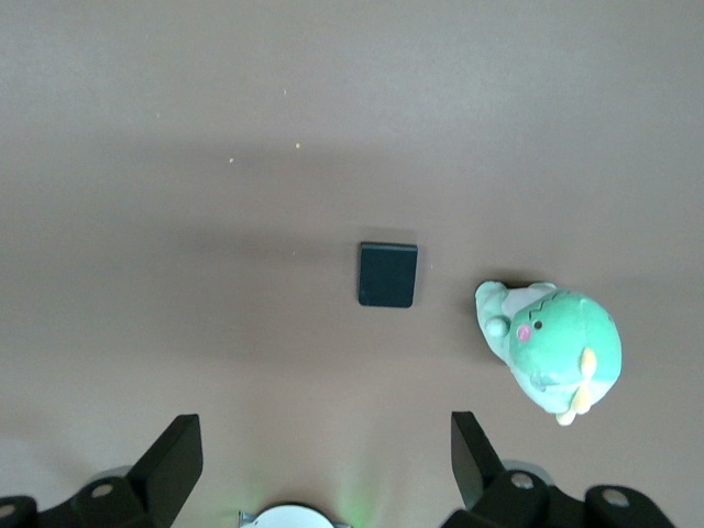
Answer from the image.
lateral gap to the green toy:
20.1 cm to the right
